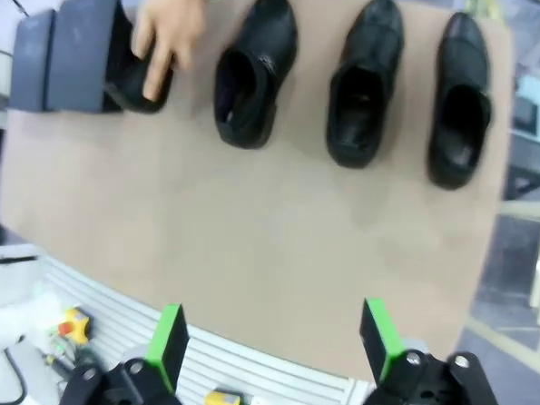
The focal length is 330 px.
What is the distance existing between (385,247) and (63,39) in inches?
28.68

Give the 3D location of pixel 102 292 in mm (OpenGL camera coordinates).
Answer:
(-458, -243, -795)

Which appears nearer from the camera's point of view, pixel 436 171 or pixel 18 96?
pixel 436 171

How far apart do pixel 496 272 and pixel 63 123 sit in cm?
155.9

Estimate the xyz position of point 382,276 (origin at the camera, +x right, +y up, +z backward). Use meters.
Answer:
(0.159, -0.103, -0.438)

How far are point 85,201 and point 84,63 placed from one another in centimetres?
28.7

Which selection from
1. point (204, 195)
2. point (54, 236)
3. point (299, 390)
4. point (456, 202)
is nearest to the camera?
point (456, 202)

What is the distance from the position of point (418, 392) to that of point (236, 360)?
65.2cm

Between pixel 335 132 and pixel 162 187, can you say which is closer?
pixel 335 132

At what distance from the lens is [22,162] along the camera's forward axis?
729 mm

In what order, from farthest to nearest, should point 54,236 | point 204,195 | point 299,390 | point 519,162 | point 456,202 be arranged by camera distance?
point 519,162 → point 54,236 → point 299,390 → point 204,195 → point 456,202

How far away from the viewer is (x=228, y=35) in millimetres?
519

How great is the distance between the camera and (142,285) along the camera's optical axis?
1.887ft

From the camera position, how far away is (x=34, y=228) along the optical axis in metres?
0.704

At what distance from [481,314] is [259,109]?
127.3cm

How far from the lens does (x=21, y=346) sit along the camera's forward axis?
878 mm

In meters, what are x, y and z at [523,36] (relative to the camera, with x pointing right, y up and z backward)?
(0.950, 0.634, -0.856)

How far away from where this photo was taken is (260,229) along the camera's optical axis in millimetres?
499

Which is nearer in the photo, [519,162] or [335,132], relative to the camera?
[335,132]

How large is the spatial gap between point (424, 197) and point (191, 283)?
0.393 meters

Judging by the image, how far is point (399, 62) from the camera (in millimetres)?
407

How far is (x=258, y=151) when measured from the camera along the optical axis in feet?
1.638

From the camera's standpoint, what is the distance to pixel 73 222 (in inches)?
25.32
